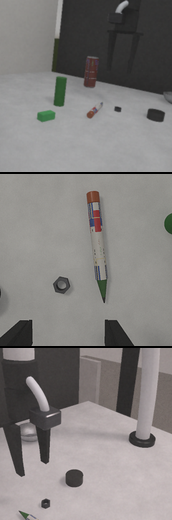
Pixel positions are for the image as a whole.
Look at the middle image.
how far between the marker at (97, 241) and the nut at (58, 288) Somewhere around 8.0 centimetres.
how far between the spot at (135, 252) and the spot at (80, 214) Somewhere around 9.0 centimetres.
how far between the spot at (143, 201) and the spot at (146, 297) Somewhere around 12.9 centimetres.
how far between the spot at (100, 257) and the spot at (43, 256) Somewhere around 7.7 centimetres.
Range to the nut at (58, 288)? Approximately 23.1 centimetres.
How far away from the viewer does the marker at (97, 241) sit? That's 21.8 centimetres.
